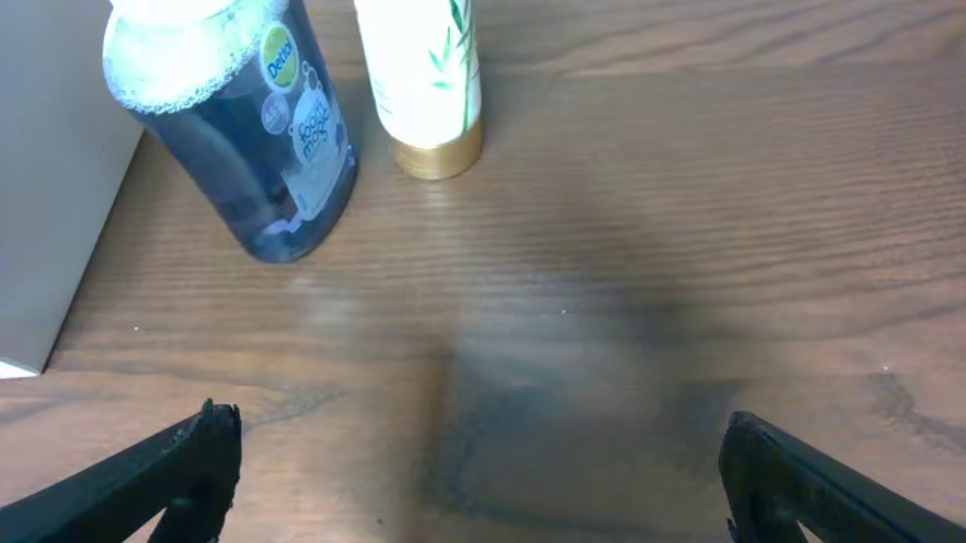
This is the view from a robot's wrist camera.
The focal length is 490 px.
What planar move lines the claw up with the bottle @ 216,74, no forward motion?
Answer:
8.2 centimeters left, 6.4 centimeters up
